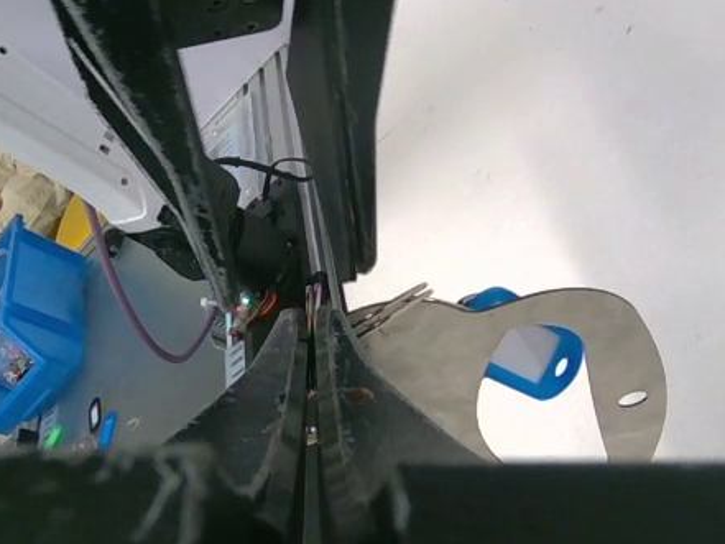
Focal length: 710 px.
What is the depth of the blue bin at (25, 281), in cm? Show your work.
Physical span ≈ 25.6 cm
Edge pixels: (1, 433), (40, 236)
Apparent span = √((40 - 1)² + (433 - 236)²) = 201 px
Depth = focal length × physical span / apparent span = 710 × 25.6 / 201 = 90.4 cm
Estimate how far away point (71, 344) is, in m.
0.874
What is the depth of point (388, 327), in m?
0.162
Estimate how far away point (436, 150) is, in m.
0.546
